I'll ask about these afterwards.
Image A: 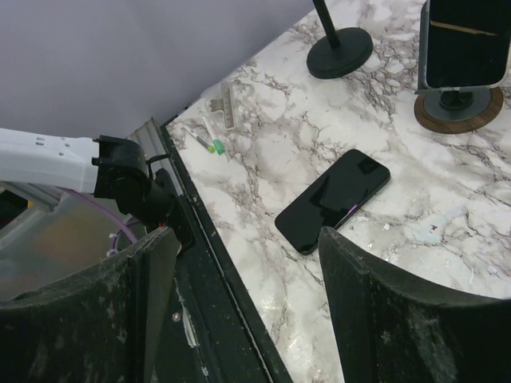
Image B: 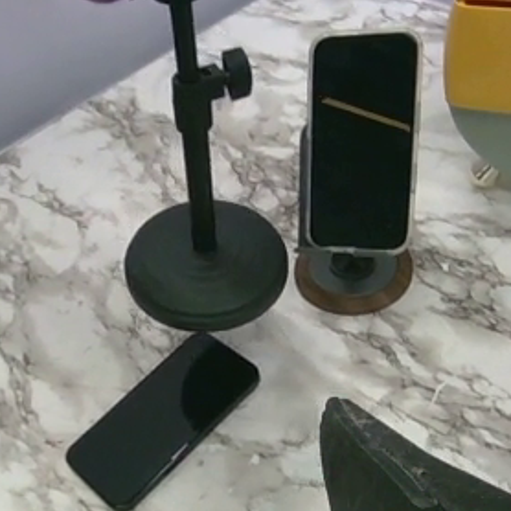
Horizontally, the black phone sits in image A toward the right.
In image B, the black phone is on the left.
